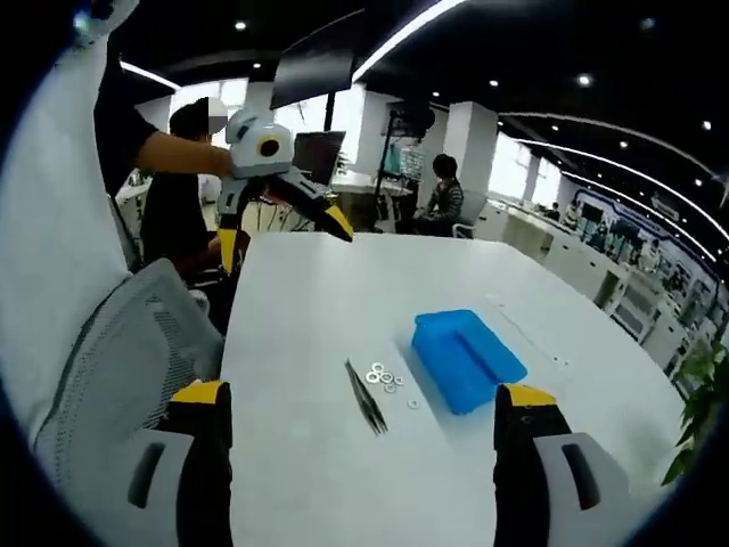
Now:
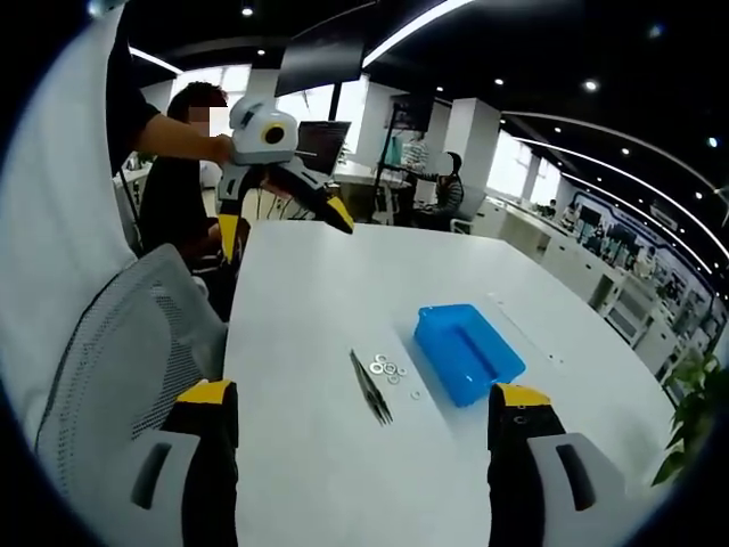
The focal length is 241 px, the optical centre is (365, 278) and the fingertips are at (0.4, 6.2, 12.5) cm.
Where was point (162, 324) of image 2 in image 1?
[159, 337]
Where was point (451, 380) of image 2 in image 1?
[449, 387]
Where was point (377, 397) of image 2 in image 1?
[372, 407]
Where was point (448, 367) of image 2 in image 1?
[446, 374]
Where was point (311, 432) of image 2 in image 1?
[305, 443]
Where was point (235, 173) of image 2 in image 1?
[233, 187]
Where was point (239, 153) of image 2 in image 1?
[236, 166]
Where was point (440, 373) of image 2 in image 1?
[438, 380]
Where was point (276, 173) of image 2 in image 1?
[275, 184]
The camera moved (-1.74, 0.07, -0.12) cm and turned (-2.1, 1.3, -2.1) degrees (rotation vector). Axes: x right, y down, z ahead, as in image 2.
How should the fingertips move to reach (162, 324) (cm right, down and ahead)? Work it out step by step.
In image 1: (159, 337)
Lens distortion: too large to triangulate
Depth ≈ 20.3 cm
Right of the camera ≈ -23.9 cm
Down from the camera ≈ 5.3 cm
Offset = (right, down, depth) - fingertips = (-23.9, 5.3, 20.3) - (0.4, 6.2, 12.5) = (-24.3, -0.9, 7.8) cm
Between the fingers? no
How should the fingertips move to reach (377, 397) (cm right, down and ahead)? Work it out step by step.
In image 1: (372, 407)
Lens distortion: small
Corrected for the turn = (372, 407) rotated by (2.1, -1.3, 2.1) degrees = (362, 396)
Disparity in x = 362 - 377 = -15 px
Pixels from centre = 362 - 365 = -3 px
Depth = (focal length × move right - pixels from centre × move ahead) / disparity = (241 × (-1.74) - (-3) × (-0.12)) / (-15) = (-419.34 - 0.36) / (-15) = -419.7 / (-15) = 28.0 cm
Right of the camera ≈ 1.4 cm
Down from the camera ≈ 15.3 cm
Offset = (right, down, depth) - fingertips = (1.4, 15.3, 28.0) - (0.4, 6.2, 12.5) = (1.0, 9.1, 15.5) cm
Between the fingers? no
